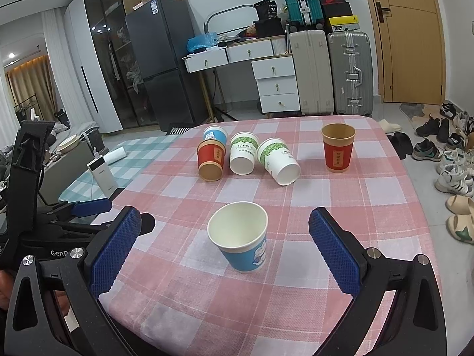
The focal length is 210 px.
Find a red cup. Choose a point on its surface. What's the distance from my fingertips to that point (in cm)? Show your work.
Where the fingertips would meet: pixel (224, 208), depth ≈ 12.9 cm
Red cup: pixel (210, 151), depth ≈ 47.8 cm
Ahead = object depth - fingertip depth = 47.8 - 12.9 = 34.9 cm
Right of the fingertips ≈ -2.9 cm
Down from the fingertips ≈ -3.6 cm
Straight-line distance = √(ahead² + right² + down²) = √(34.9² + (-2.9)² + (-3.6)²) = 35.2 cm
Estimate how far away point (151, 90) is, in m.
2.22
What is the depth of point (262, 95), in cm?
184.1
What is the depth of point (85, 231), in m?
0.12
